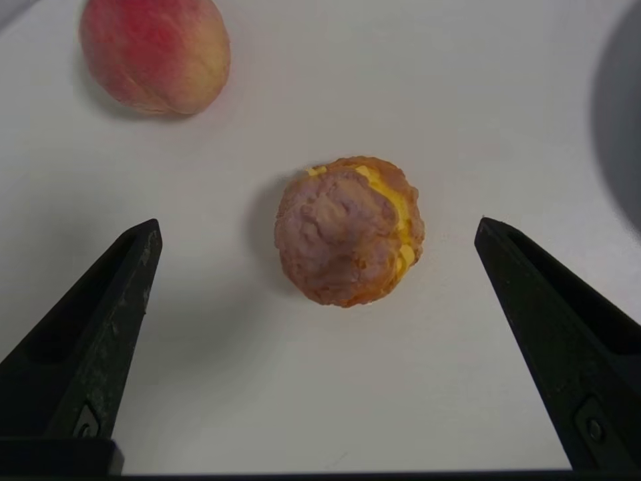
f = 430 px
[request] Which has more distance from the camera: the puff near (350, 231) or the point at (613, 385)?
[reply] The puff near (350, 231).
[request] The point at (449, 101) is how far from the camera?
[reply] Around 25.3 centimetres.
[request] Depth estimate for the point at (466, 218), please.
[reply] Around 24.9 centimetres.
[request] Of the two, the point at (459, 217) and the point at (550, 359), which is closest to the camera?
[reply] The point at (550, 359).
